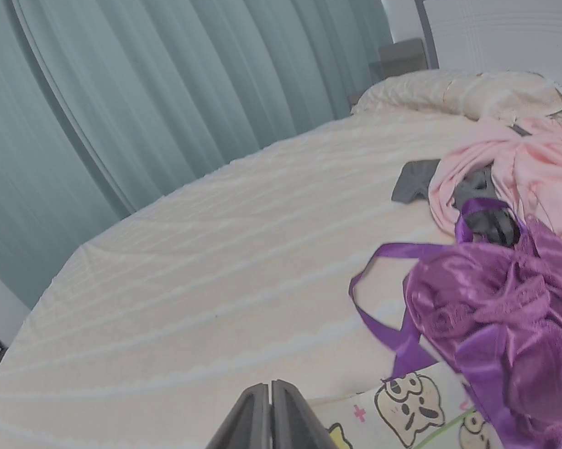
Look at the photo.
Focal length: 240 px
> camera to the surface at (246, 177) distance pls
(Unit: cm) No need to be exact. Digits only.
66
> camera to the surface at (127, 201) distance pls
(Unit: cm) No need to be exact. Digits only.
118
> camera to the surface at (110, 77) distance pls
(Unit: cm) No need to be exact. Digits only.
91
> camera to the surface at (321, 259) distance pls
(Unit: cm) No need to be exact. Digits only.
29
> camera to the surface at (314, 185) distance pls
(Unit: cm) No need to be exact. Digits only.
47
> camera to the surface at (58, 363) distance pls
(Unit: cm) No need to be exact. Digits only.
28
